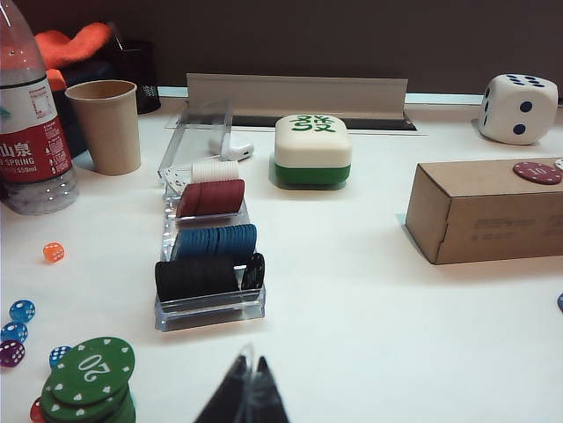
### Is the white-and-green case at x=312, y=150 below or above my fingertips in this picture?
above

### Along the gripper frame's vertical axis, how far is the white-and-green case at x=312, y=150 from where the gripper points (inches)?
down: 2.7 in

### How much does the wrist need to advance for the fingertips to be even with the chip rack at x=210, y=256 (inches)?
about 7.0 in

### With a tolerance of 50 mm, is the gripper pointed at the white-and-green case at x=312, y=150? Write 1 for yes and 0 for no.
0

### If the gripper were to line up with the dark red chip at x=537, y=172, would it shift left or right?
right

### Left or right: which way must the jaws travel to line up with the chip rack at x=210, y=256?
left

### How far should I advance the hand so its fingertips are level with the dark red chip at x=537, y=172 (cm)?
about 25.7 cm

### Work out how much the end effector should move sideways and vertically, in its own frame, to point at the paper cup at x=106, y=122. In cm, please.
left: 19.3 cm, down: 4.7 cm

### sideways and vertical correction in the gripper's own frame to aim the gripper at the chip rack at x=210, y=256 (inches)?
left: 2.0 in, down: 3.6 in

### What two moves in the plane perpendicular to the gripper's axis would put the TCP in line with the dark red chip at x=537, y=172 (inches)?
right: 8.7 in, down: 2.3 in

